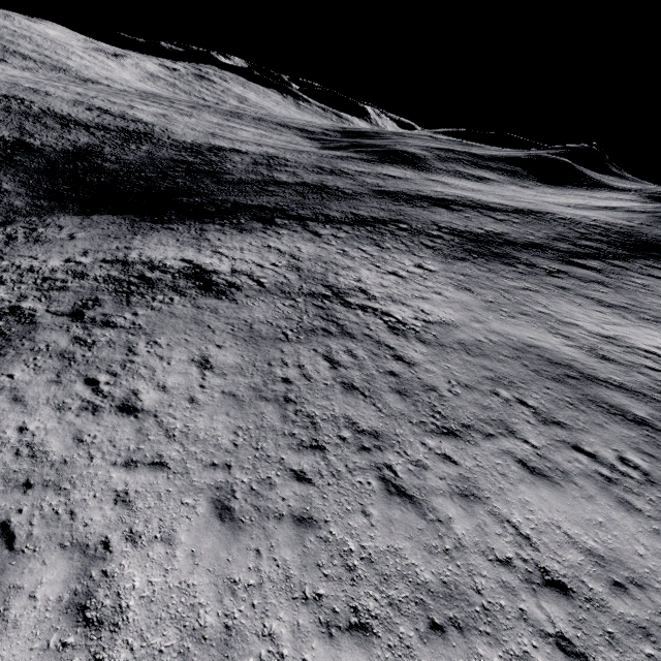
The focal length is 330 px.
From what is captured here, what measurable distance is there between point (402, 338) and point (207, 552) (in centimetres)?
1130

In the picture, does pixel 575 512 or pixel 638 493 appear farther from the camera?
pixel 638 493

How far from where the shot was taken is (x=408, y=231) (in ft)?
110

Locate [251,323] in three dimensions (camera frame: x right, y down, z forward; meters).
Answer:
(-3.78, -0.32, 15.82)

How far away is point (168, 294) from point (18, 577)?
14.4 metres

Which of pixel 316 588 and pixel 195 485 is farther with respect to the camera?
pixel 195 485

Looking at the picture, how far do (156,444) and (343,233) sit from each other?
26.4 metres

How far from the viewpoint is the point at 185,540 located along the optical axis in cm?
689

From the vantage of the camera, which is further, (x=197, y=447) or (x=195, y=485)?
(x=197, y=447)

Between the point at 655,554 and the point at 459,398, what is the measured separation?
5797 mm

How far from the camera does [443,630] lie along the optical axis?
5.89 meters

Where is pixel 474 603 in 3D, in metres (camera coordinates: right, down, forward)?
(2.74, 5.20, 6.29)

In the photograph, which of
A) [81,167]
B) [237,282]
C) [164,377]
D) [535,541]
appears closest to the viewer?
[535,541]

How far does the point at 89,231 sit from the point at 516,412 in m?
37.3

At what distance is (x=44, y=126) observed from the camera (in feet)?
200

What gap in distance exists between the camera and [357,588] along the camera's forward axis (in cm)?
636

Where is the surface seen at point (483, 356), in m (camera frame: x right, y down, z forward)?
(6.75, 1.16, 14.55)

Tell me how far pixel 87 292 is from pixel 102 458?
13648 millimetres

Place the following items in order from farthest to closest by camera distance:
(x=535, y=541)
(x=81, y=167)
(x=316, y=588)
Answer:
(x=81, y=167), (x=535, y=541), (x=316, y=588)

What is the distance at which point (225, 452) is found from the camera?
8984 mm

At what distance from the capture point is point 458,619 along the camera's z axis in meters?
6.05

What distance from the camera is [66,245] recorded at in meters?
27.5

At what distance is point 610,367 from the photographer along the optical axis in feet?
48.5
